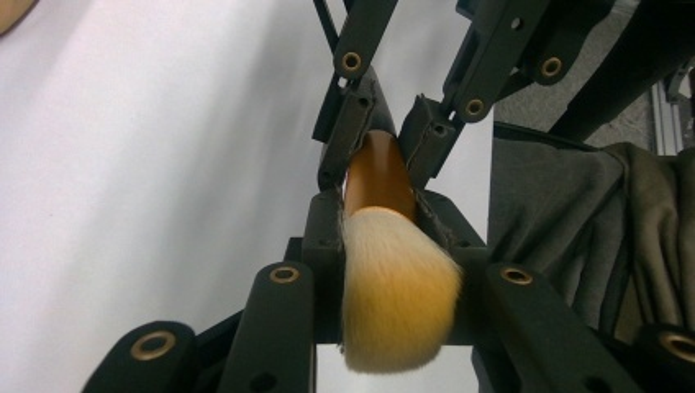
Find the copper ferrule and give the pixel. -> 377,176
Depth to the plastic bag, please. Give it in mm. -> not in view
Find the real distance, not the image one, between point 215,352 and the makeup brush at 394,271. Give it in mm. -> 37
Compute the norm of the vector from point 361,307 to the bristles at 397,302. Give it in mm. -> 7
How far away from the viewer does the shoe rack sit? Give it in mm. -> not visible
